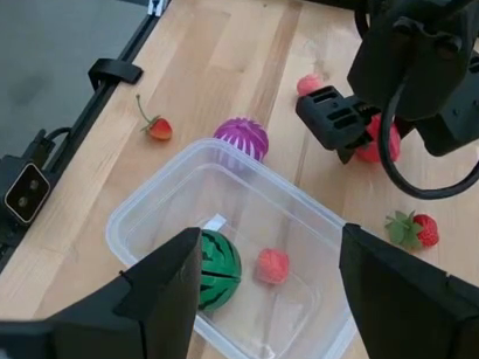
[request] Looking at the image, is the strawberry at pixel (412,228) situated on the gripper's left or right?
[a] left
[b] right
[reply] b
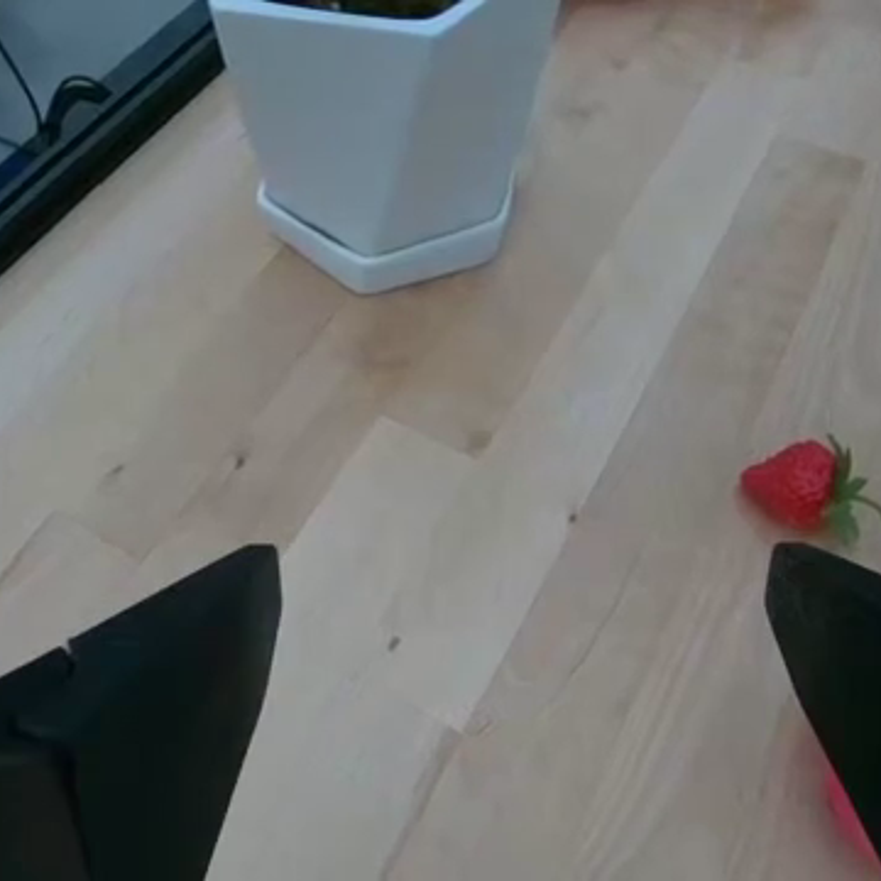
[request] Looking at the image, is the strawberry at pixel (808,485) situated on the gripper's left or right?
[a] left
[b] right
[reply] b
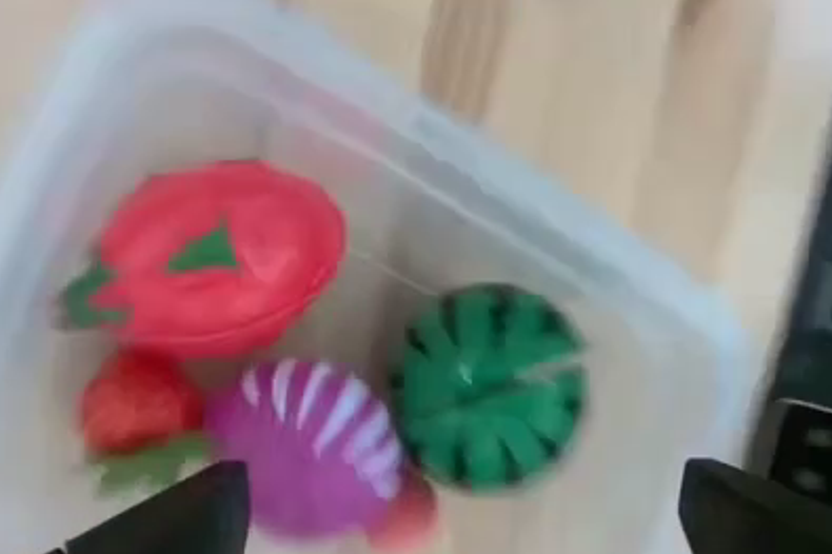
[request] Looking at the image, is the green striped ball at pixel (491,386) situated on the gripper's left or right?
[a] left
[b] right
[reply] b
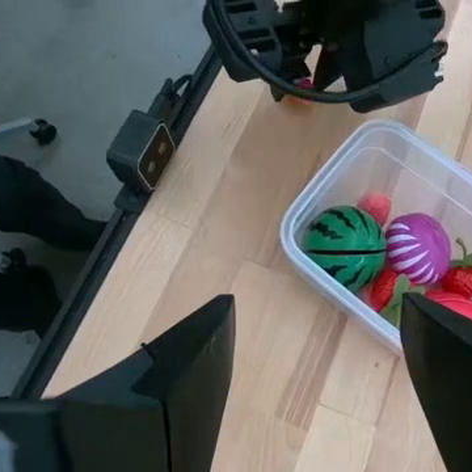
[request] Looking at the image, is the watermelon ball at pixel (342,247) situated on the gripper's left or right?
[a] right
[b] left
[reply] a
